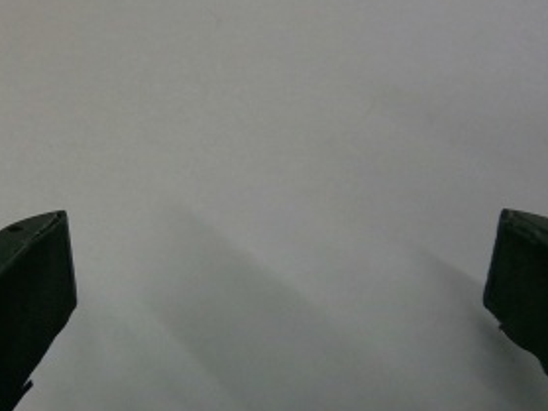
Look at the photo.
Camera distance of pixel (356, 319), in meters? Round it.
I'd estimate 0.13 meters.
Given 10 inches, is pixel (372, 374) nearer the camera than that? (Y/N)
Y
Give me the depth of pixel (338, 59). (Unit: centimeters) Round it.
17 centimeters, roughly.
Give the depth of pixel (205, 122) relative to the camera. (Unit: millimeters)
The camera is 164 millimeters from pixel (205, 122).
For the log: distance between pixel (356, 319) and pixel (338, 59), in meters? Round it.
My estimate is 0.10 meters.
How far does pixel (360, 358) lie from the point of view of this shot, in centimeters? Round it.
Depth: 12 centimeters.
